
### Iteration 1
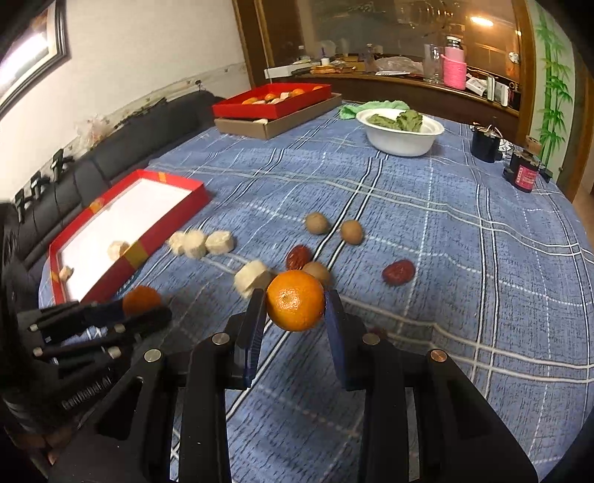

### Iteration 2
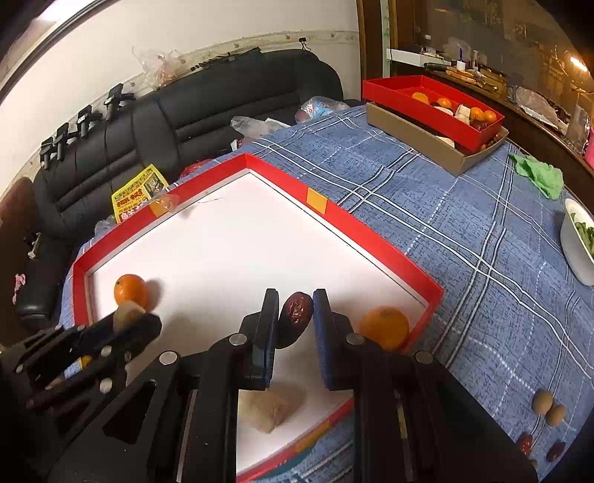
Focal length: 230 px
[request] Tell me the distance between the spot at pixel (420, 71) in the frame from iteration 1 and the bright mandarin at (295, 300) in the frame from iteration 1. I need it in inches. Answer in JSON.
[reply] {"estimate_in": 41.0}

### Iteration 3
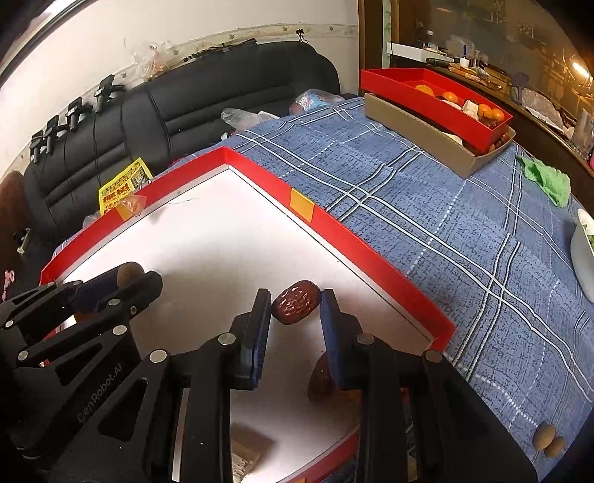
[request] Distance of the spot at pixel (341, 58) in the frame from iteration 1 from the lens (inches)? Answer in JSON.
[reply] {"estimate_in": 31.2}

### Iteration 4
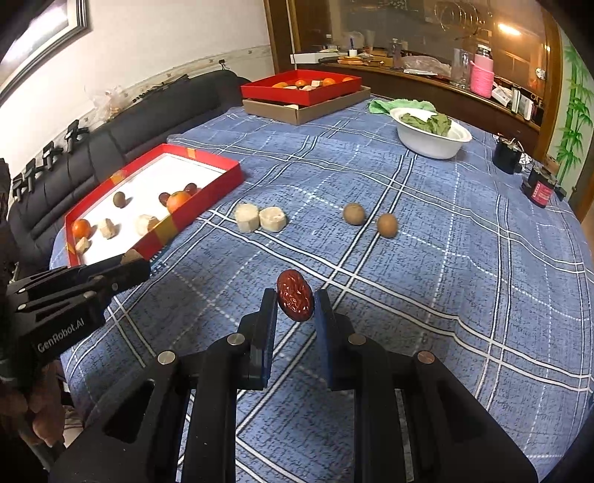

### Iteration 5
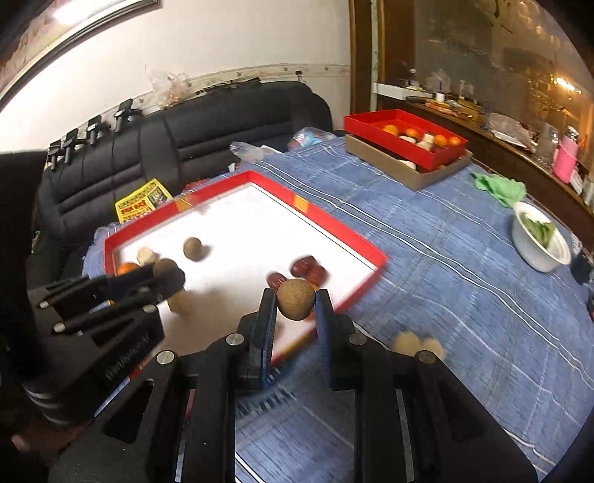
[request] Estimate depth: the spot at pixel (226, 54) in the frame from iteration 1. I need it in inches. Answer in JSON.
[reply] {"estimate_in": 46.7}
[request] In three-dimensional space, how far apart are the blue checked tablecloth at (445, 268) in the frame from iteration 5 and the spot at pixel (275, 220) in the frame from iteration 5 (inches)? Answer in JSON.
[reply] {"estimate_in": 9.1}
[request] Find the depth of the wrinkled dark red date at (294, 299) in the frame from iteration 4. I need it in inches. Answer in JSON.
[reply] {"estimate_in": 4.5}
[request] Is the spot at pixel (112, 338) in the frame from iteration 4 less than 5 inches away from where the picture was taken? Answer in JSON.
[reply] {"estimate": false}
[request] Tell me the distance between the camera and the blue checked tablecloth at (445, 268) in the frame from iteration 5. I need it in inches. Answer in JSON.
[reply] {"estimate_in": 9.2}
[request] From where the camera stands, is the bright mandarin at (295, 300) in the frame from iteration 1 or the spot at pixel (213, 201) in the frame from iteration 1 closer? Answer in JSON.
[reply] {"estimate": "bright mandarin at (295, 300) in the frame from iteration 1"}
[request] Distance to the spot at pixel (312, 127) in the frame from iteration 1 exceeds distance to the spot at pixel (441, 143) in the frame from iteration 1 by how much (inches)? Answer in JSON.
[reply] {"estimate_in": 4.3}
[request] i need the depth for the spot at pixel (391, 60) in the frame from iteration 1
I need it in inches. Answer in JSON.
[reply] {"estimate_in": 27.1}
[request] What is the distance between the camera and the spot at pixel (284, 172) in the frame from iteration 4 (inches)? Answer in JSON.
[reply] {"estimate_in": 12.0}
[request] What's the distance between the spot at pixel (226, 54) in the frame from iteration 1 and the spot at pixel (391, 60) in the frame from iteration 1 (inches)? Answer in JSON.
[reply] {"estimate_in": 47.0}
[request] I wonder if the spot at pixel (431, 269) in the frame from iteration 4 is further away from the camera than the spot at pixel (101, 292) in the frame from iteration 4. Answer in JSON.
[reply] {"estimate": true}
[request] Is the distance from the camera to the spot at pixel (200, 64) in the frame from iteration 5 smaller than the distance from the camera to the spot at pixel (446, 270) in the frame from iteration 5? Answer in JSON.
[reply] {"estimate": false}
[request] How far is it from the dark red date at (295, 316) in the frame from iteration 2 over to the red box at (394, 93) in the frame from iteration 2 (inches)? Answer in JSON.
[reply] {"estimate_in": 14.9}
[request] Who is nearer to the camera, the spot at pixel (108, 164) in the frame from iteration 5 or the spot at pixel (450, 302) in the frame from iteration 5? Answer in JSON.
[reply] {"estimate": "spot at pixel (450, 302) in the frame from iteration 5"}
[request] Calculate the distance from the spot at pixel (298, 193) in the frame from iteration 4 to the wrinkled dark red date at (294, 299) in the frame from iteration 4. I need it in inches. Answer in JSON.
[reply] {"estimate_in": 6.7}
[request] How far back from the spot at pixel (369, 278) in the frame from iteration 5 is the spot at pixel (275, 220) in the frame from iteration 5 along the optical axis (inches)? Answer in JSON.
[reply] {"estimate_in": 3.9}
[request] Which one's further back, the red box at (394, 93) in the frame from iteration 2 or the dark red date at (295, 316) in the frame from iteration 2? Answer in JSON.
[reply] {"estimate": "red box"}
